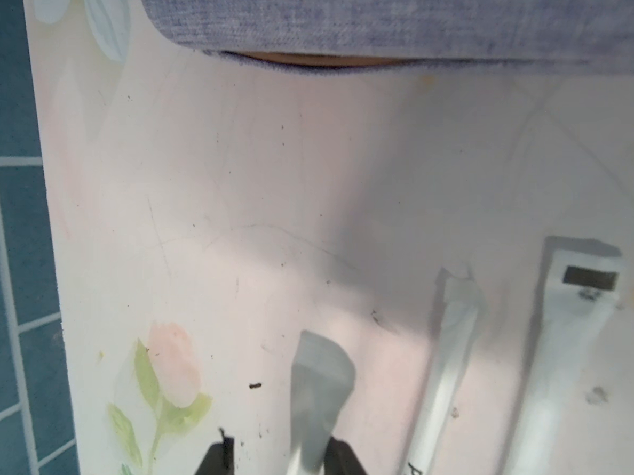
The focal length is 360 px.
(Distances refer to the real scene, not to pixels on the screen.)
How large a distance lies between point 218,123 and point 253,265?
2.15 inches

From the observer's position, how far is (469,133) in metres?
0.103

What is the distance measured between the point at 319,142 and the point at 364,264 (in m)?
0.041

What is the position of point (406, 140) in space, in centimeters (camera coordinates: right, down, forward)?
(2.6, -2.7, 11.0)

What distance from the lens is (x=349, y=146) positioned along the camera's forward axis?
0.118 meters

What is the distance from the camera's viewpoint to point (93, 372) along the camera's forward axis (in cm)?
21.7

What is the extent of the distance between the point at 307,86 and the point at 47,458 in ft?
1.237

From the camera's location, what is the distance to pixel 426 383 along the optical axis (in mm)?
121

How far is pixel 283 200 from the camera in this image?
0.132m

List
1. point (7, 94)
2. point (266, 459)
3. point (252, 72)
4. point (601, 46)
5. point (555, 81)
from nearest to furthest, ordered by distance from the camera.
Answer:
1. point (601, 46)
2. point (555, 81)
3. point (252, 72)
4. point (266, 459)
5. point (7, 94)

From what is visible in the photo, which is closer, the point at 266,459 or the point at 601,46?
the point at 601,46

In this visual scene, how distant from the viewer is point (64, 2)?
167 mm

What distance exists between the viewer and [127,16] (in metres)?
0.150

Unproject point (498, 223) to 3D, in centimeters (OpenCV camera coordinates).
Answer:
(4.9, -0.3, 10.4)

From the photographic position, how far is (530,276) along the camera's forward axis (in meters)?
0.103

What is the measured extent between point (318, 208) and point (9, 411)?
315mm

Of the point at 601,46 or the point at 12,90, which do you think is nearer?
the point at 601,46

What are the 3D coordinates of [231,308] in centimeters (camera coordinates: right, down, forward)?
(-3.8, 2.9, 15.3)

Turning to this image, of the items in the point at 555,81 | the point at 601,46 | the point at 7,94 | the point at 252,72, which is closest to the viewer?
the point at 601,46

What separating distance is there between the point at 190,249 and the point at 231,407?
7.2 cm

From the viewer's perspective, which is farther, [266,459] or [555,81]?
[266,459]

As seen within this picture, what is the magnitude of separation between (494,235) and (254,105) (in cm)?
8.8

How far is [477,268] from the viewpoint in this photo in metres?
0.108
